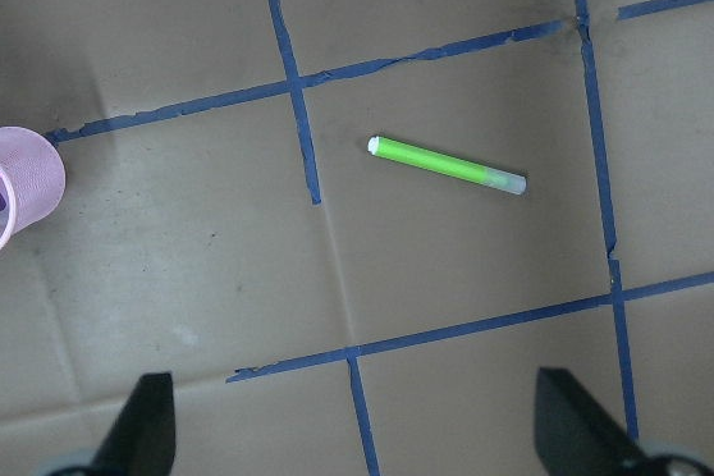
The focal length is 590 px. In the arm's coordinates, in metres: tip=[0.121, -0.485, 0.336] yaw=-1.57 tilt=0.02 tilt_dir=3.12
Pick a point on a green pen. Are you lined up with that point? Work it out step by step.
Green pen: pixel (385, 149)
Going straight down, the gripper lands at: (323, 192)
Offset right in the picture ≈ 0.051 m
Offset up in the picture ≈ 0.037 m
Picture right, in the arm's axes = (cos(yaw), sin(yaw)) = (cos(-1.57), sin(-1.57)) = (0.001, -1.000)
Picture up, in the arm's axes = (-sin(yaw), cos(yaw)) = (1.000, 0.001)
Move = offset right × picture right + offset up × picture up = 0.051 × (0.001, -1.000) + 0.037 × (1.000, 0.001) = (0.037, -0.051) m
Target = tip + move = (0.121, -0.485) + (0.037, -0.051) = (0.158, -0.536) m
Distance to move = √(0.037² + (-0.051)²) = 0.063 m
Lined up (within 0.02 m)? 0.063 ≥ 0.02, so no
